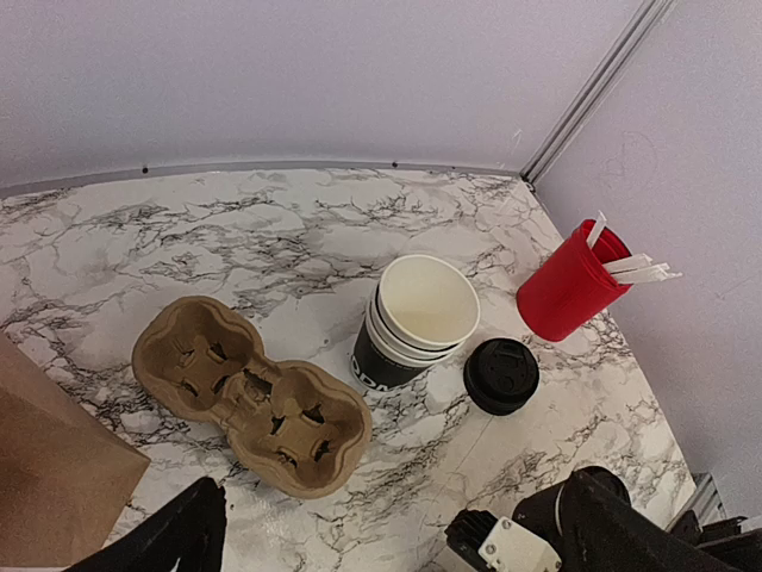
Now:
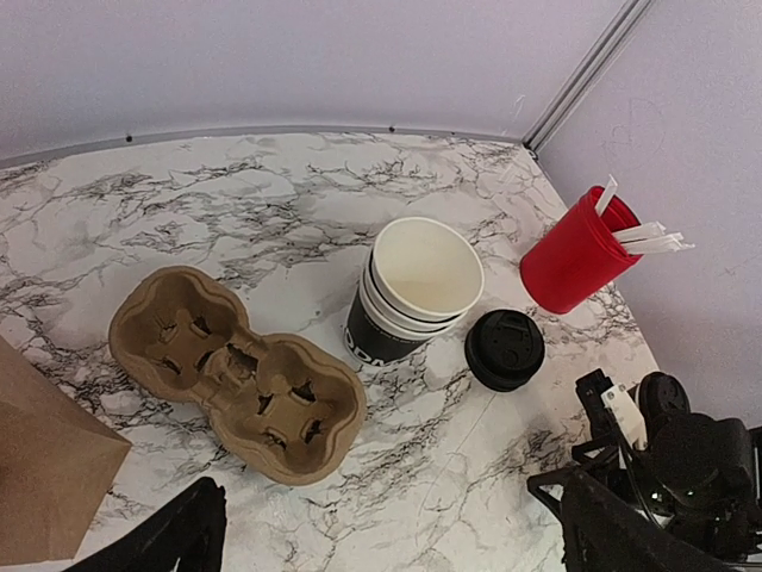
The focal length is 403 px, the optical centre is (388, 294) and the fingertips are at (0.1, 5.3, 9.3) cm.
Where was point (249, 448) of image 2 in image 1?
[264, 464]
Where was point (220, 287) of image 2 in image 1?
[237, 317]
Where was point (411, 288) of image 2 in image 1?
[413, 320]
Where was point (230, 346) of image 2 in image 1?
[246, 371]
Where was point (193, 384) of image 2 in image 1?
[211, 405]
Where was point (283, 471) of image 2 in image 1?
[296, 485]
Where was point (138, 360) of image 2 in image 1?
[160, 382]
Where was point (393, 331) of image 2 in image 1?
[397, 359]
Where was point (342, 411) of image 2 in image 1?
[349, 431]
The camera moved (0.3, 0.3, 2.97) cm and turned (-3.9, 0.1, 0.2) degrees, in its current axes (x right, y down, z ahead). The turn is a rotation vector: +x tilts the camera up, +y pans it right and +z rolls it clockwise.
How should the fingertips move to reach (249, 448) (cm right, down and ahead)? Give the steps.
In image 1: (264, 464)
Lens distortion: significant, but it mostly cancels in the depth
With the camera's turn undone = (264, 464) rotated by (3.9, -0.1, -0.2) degrees = (267, 433)
Shift in x = 267 - 249 = 18 px
Pixels from centre = 267 - 388 = -121 px
Depth = (focal length * move right - pixels from centre * move ahead) / shift = (403 * 0.3 - (-121) * 2.97) / 18 = (120.9 - (-359.37)) / 18 = 480.27 / 18 = 26.7 cm
Right of the camera: about -10.1 cm
Down from the camera: about 11.2 cm
Offset = (right, down, depth) - fingertips = (-10.1, 11.2, 26.7) - (0.1, 5.3, 9.3) = (-10.2, 5.9, 17.4) cm
Between the fingers? no
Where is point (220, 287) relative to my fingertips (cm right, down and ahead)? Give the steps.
In image 1: (237, 317)
Lens distortion: too large to triangulate
Depth: about 31.2 cm
Right of the camera: about -13.8 cm
Down from the camera: about -0.5 cm
Offset = (right, down, depth) - fingertips = (-13.8, -0.5, 31.2) - (0.1, 5.3, 9.3) = (-13.9, -5.8, 21.9) cm
Between the fingers? no
